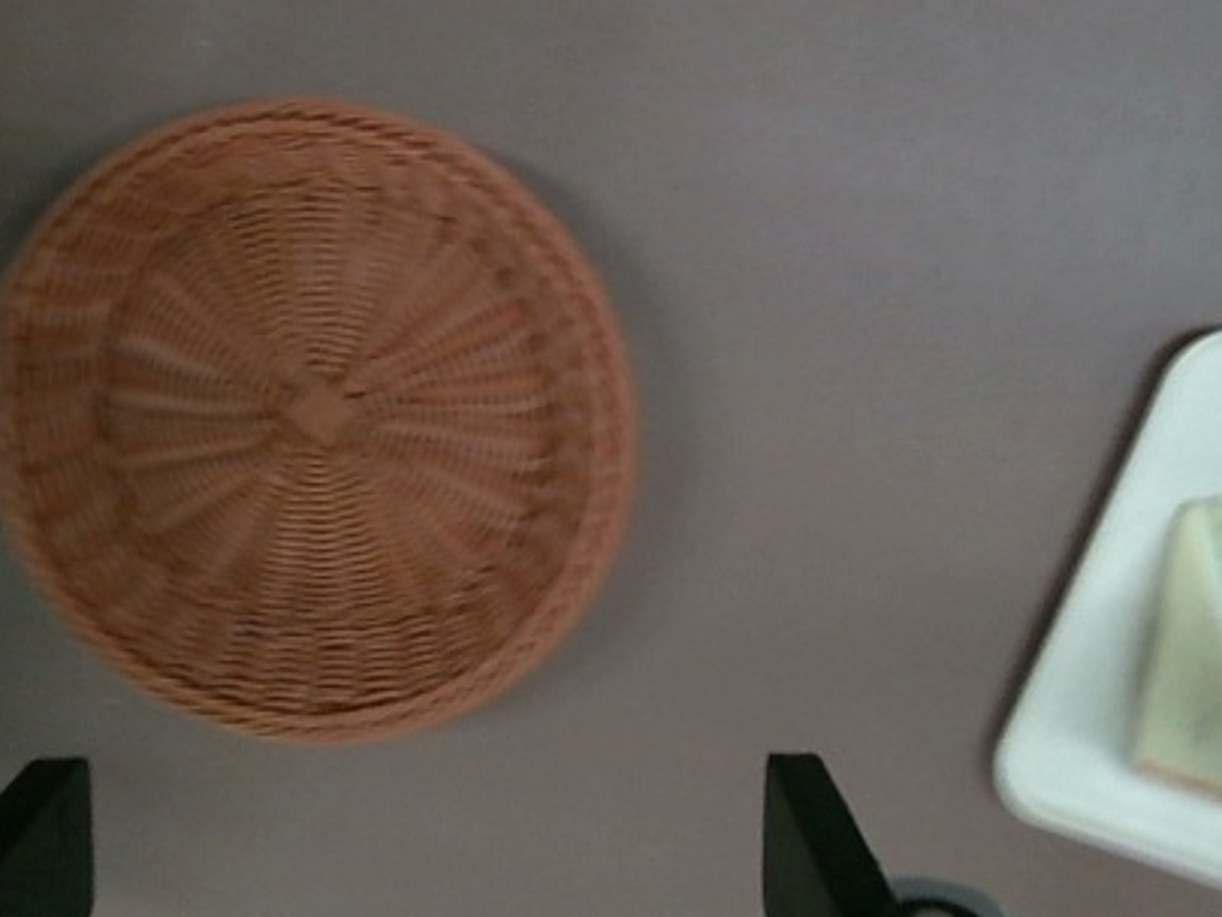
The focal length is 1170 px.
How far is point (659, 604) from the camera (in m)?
0.579
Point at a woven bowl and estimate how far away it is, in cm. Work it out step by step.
Position in the image: (312, 414)
Endpoints: (306, 101), (306, 737)
Size in the image = 737 − 101 = 636 px
Real size ≈ 28.9 cm
Depth = focal length × real size / size in the image = 1170 × 28.9 / 636 = 53.2 cm
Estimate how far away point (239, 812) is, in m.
0.601
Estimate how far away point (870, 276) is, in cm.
55.3
